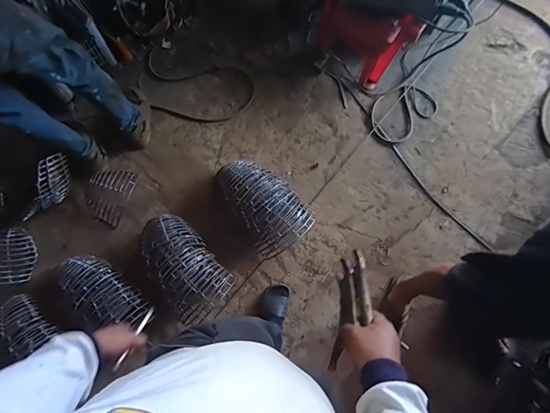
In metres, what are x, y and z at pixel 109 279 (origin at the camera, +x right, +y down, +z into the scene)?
(-0.605, 0.265, 1.167)

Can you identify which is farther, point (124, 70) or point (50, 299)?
point (124, 70)

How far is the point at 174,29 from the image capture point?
1.68m

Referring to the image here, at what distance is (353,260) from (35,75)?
1.13 meters

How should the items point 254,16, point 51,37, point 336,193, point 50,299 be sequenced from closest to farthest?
point 51,37 < point 50,299 < point 336,193 < point 254,16

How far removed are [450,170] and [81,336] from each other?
1.49m

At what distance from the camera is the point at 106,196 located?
1.33 metres

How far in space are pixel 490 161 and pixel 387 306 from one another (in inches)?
32.32

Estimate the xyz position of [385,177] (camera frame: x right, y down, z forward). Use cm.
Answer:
(48.6, -12.7, 145.0)

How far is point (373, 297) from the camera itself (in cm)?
127.2

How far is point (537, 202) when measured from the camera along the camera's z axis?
54.64 inches

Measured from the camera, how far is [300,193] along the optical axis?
1409mm

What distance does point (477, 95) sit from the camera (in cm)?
160.7

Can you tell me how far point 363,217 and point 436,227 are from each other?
0.30 meters

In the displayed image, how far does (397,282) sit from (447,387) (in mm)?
385

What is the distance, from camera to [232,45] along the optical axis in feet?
5.35

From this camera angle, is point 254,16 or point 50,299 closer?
point 50,299

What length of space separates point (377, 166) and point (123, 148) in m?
1.14

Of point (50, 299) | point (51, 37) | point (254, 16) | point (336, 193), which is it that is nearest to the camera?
point (51, 37)

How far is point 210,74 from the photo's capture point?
5.357 feet

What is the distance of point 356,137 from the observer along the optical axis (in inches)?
59.23

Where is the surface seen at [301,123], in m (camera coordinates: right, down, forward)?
(0.123, -0.391, 1.545)

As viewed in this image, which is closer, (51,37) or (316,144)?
(51,37)
